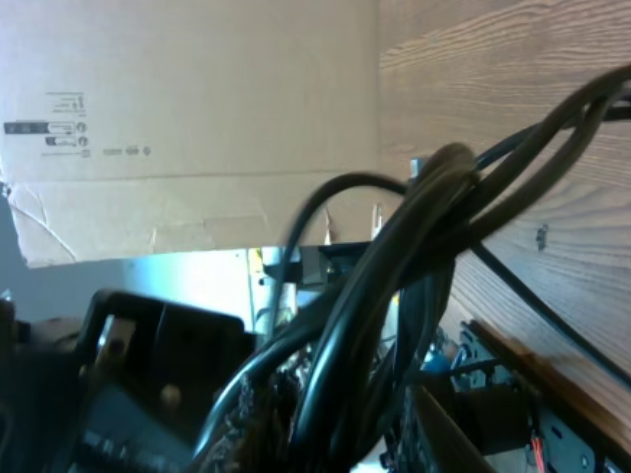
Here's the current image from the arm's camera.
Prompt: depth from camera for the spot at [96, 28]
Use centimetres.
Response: 81.9cm

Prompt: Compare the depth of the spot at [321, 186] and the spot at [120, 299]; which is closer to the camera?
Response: The spot at [120, 299]

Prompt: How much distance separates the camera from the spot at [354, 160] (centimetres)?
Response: 93.9cm

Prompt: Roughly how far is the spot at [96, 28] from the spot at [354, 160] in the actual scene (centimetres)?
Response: 50.9cm

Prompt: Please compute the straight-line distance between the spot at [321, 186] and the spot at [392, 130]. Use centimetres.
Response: 16.7cm

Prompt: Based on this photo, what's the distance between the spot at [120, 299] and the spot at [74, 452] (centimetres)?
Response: 5.1cm

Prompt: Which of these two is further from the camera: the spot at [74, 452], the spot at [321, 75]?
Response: The spot at [321, 75]

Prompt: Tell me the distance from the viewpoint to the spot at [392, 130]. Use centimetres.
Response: 84.4cm

